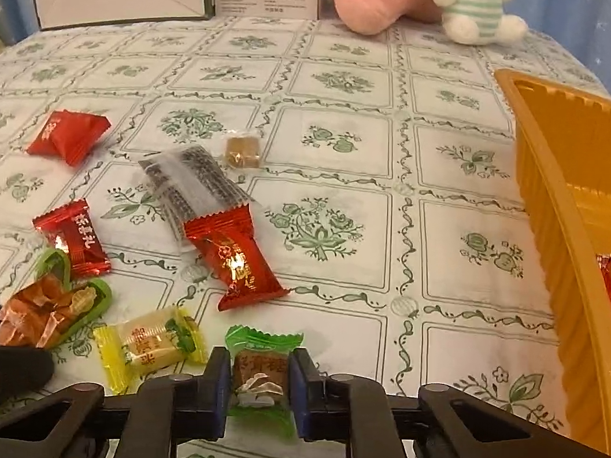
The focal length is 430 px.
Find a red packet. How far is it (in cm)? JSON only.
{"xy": [223, 237], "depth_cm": 19.3}
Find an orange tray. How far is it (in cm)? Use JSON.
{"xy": [608, 177], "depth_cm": 23.4}
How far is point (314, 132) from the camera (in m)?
0.291
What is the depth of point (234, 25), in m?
0.463
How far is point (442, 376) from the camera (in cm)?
16.4
